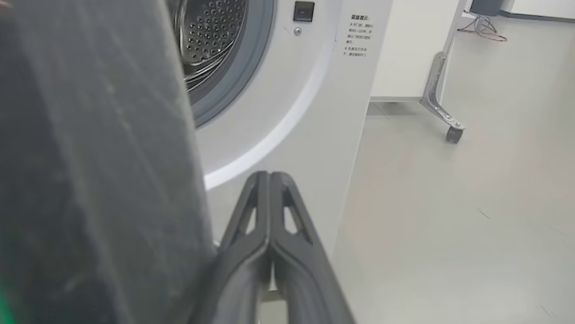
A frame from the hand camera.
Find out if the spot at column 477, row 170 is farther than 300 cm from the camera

No.

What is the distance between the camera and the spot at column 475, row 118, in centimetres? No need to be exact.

Roughly 143 cm from the viewpoint.

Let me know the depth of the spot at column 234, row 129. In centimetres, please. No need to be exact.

49 cm.

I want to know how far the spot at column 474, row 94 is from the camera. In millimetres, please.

Its depth is about 1624 mm.

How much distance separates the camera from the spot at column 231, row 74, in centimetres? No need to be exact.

Roughly 45 cm from the viewpoint.

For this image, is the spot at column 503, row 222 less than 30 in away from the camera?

No.

